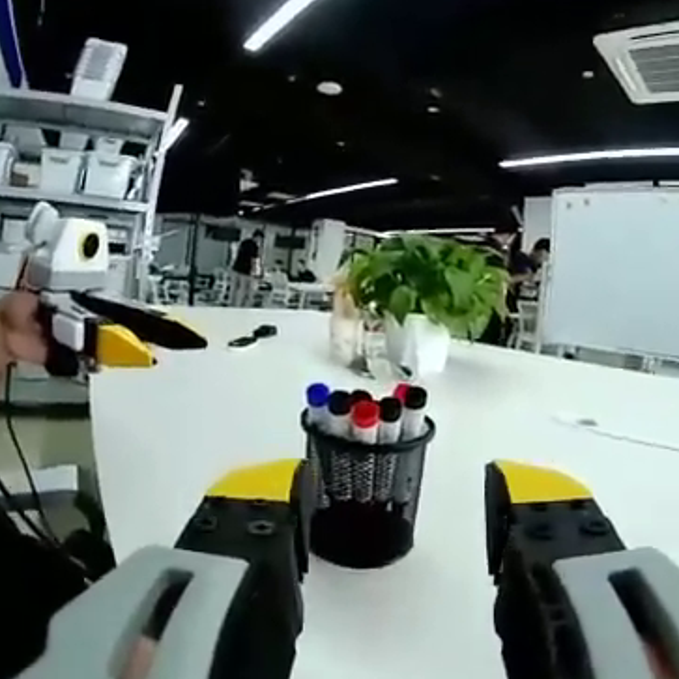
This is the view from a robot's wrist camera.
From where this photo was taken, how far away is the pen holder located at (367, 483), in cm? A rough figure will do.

approximately 21 cm

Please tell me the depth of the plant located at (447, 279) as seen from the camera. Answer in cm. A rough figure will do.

approximately 74 cm

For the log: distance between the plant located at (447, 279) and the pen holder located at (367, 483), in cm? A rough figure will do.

approximately 56 cm

